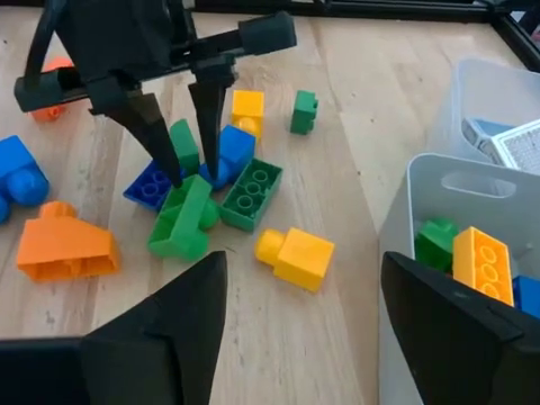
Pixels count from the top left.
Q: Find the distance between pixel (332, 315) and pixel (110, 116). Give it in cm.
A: Around 21.1 centimetres
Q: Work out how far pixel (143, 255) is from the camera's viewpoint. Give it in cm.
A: Around 29.2 centimetres
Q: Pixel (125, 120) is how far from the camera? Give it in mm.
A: Around 239 millimetres
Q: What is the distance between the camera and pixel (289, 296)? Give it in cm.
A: Around 28.4 centimetres
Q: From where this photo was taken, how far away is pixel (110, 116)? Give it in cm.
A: Around 23.3 centimetres
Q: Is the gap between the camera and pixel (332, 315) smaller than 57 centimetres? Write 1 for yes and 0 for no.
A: 1
